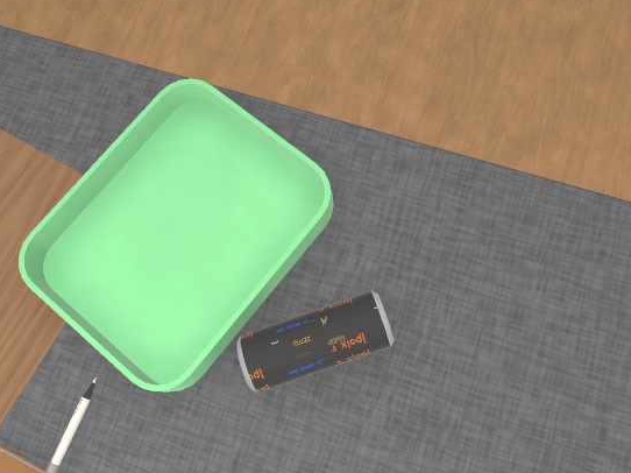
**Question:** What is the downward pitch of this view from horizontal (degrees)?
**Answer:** 75°

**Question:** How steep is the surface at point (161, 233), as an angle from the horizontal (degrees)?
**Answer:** 0°

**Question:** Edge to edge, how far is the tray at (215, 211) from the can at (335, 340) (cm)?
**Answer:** 1.0 centimeters

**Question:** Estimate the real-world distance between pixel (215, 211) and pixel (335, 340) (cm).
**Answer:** 18.7 centimeters

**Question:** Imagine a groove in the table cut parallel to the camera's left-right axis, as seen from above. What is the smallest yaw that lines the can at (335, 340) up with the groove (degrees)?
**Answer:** 18°

